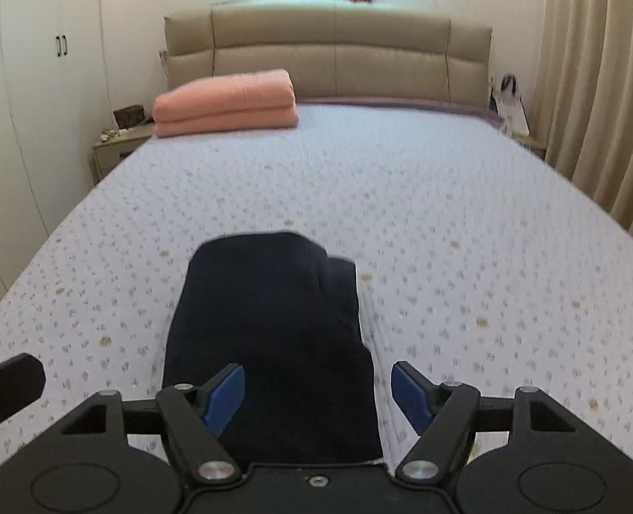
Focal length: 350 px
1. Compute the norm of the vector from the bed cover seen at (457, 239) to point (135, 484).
approximately 0.735 meters
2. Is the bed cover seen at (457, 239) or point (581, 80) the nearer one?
the bed cover seen at (457, 239)
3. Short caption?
Folded black cloth on a bed
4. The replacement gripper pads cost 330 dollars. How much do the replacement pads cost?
330 dollars
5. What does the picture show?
A robot gripper is in front of a bed with a patterned white sheet, a folded black cloth and a folded peach-colored blanket on it.
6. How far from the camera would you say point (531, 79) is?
approximately 1.848 meters
